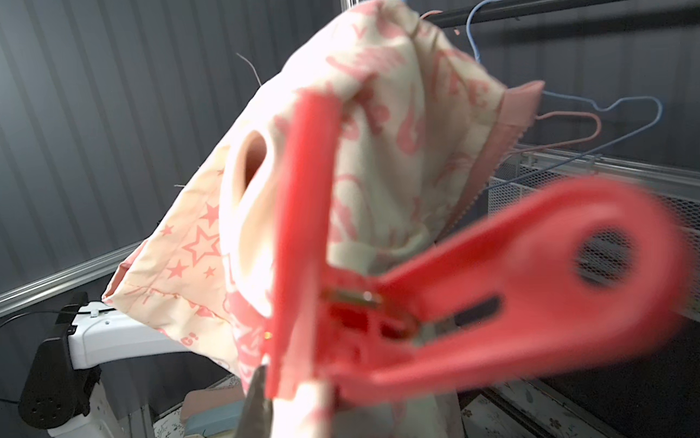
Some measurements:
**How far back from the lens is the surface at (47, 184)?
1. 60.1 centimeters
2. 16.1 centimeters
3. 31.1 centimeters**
1

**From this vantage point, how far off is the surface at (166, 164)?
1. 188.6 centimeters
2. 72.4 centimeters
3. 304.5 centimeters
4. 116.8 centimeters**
2

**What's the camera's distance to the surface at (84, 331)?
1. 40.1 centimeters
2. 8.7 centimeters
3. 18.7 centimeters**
1

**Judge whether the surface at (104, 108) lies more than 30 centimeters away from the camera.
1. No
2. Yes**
2

